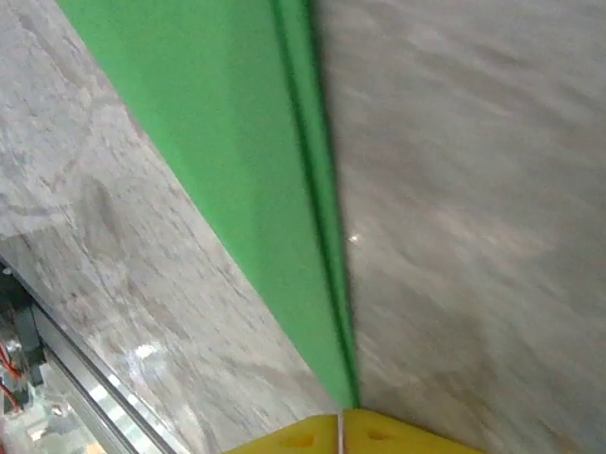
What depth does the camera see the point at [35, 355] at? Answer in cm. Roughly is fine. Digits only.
31
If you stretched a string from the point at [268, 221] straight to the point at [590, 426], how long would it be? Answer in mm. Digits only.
62
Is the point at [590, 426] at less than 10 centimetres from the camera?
yes
